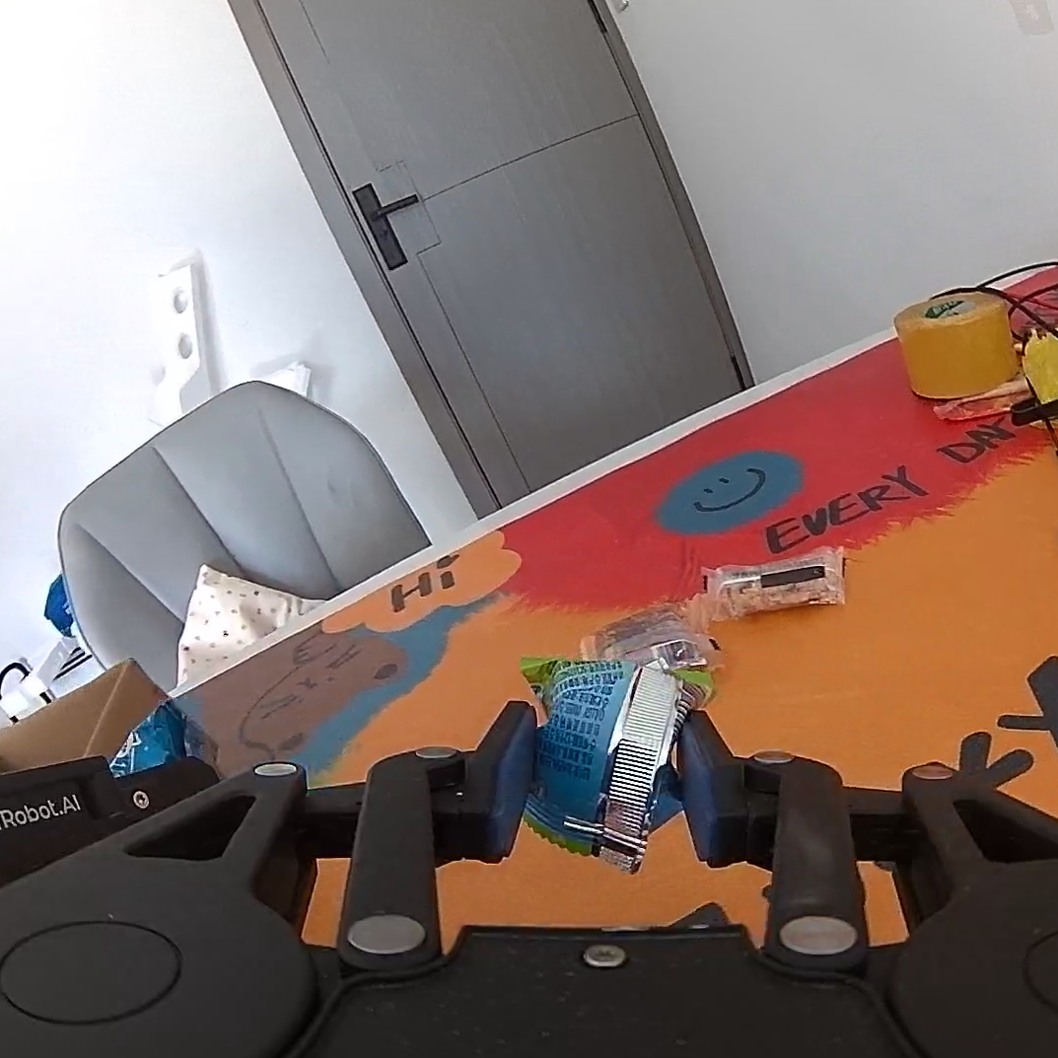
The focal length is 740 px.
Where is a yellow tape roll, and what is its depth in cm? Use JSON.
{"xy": [957, 347], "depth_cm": 40.5}
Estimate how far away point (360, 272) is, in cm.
165.9
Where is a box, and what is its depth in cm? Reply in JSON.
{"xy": [70, 725], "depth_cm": 32.8}
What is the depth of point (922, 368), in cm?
43.0
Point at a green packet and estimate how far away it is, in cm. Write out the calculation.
Location: (612, 716)
Opposite edges: (596, 855), (619, 662)
Span in the image = √((619 - 596)² + (855 - 662)²) = 194 px
Actual span ≈ 3.5 cm
Depth = focal length · actual span / span in the image = 740 · 3.5 / 194 = 13.4 cm
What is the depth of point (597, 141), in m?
1.667
